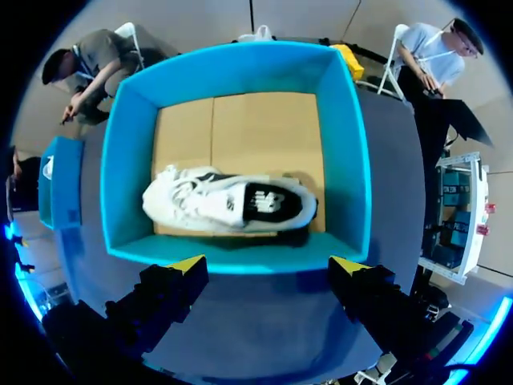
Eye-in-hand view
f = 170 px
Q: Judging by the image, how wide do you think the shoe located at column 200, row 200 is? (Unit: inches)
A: approximately 2.8in
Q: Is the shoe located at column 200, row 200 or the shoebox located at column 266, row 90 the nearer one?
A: the shoe
